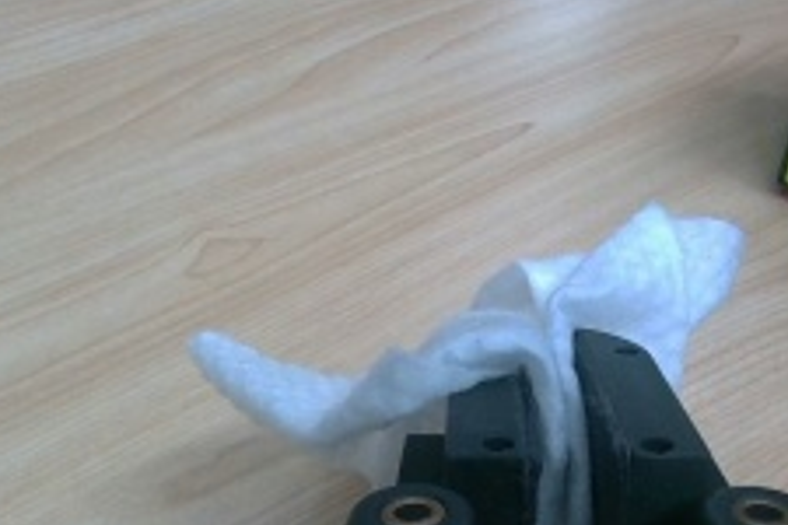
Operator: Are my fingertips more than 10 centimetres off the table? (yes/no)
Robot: No
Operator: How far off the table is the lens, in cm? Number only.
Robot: 14
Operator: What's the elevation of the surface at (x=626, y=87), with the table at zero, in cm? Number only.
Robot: 0
